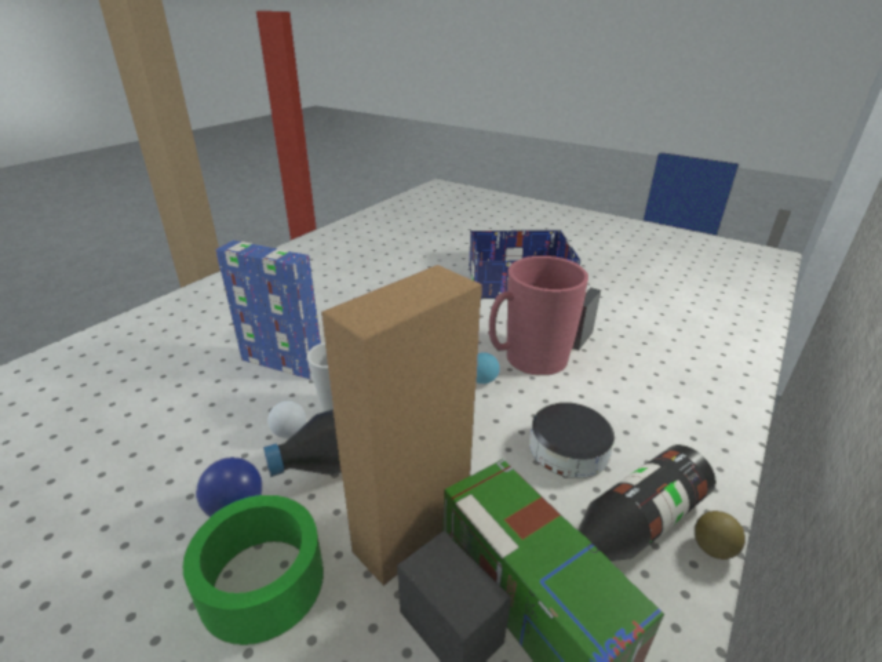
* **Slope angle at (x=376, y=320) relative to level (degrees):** 0
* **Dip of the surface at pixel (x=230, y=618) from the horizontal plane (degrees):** 90
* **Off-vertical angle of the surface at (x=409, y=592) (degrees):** 1
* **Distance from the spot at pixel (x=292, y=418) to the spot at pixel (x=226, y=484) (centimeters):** 11
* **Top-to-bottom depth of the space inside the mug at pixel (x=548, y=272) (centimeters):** 12
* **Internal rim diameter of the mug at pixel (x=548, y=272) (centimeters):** 9
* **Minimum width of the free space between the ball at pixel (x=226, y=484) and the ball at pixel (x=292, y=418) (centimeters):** 6
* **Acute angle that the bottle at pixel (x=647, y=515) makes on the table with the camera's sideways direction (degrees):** 36
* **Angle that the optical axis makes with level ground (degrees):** 32
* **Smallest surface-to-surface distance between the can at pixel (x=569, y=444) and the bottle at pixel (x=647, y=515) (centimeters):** 3
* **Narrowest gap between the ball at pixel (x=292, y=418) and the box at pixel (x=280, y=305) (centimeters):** 8
